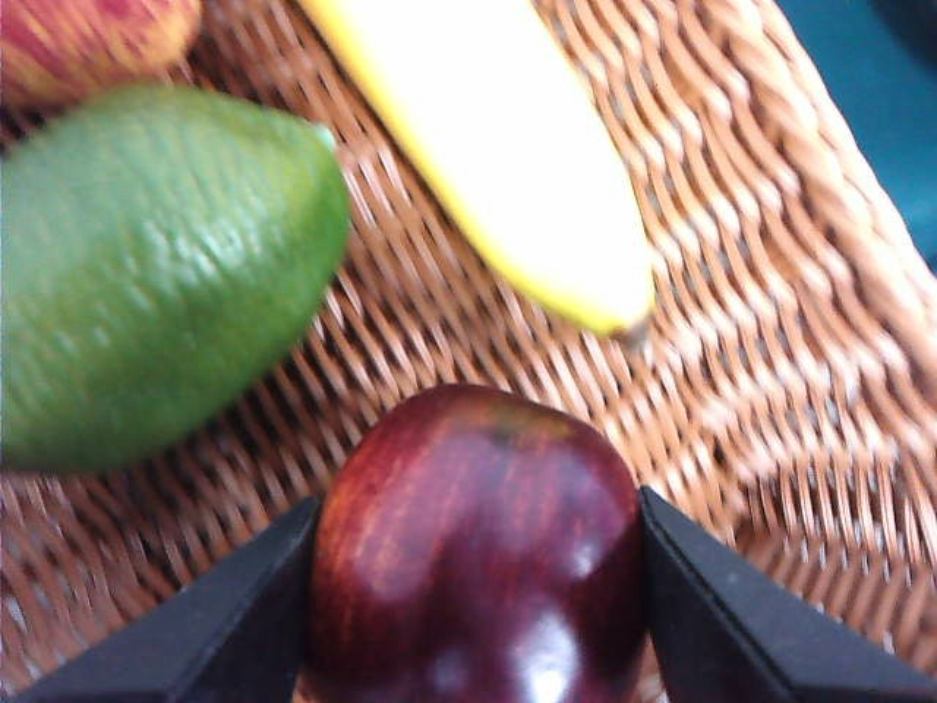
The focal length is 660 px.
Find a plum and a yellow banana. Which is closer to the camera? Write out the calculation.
Plum: at (476, 549), depth ≈ 8.9 cm
Yellow banana: at (497, 147), depth ≈ 13.0 cm
Compare the depths: 8.9 < 13.0
Closer to the camera: plum
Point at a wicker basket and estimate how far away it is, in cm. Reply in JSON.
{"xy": [760, 292], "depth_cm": 14.8}
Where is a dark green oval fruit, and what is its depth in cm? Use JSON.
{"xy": [145, 280], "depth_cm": 10.8}
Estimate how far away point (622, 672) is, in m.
0.10
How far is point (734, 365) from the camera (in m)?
0.16
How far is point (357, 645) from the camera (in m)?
0.09
